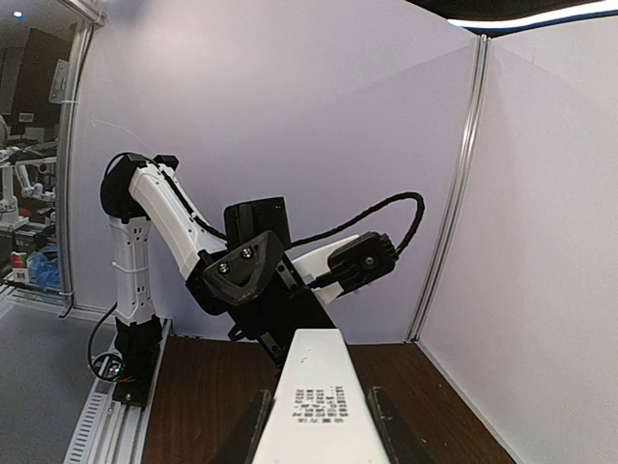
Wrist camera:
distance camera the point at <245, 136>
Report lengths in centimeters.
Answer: The point at <245, 136> sits 70.7 cm from the camera.
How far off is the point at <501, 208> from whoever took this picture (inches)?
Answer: Along the camera's viewing axis, the point at <501, 208> is 28.2 in out.
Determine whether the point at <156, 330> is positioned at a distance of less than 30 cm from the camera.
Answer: no
